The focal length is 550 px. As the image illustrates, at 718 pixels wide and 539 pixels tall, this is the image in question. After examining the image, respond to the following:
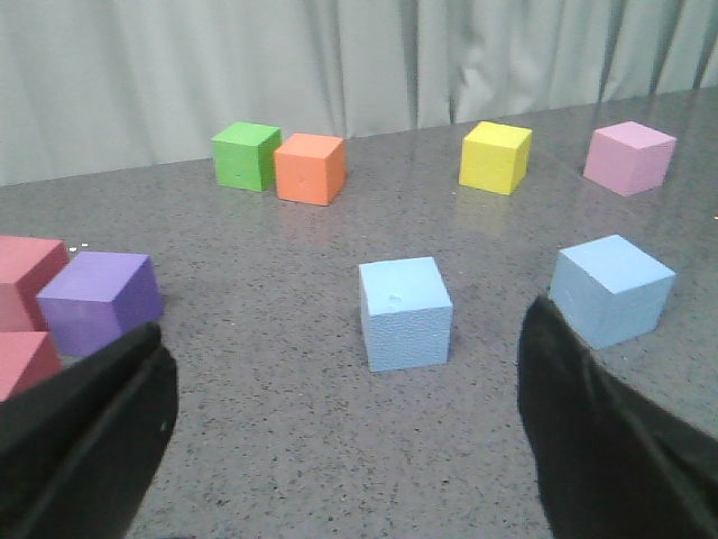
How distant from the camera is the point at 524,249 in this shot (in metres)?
0.55

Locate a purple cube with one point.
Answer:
(98, 301)

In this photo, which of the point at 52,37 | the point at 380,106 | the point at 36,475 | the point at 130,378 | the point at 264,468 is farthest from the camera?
the point at 380,106

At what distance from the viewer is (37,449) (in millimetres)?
66

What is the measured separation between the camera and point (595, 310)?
1.377 ft

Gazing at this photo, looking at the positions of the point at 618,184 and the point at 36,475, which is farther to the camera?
the point at 618,184

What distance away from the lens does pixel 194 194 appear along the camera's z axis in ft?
2.17

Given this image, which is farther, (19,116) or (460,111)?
(460,111)

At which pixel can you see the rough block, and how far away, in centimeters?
(405, 312), 38.7 centimeters

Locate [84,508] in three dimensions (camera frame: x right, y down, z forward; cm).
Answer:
(-3.7, 3.5, 7.4)

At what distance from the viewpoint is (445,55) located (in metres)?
0.77

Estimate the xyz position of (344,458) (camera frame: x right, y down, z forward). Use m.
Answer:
(-0.010, 0.138, 0.357)

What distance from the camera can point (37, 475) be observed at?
0.07 meters

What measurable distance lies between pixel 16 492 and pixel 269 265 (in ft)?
1.56

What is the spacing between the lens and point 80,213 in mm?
629

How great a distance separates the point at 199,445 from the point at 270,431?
47 mm

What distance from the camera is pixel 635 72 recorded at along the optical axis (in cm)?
87.8

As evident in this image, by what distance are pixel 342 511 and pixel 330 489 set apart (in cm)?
1.6

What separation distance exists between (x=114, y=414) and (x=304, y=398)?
13.03 inches
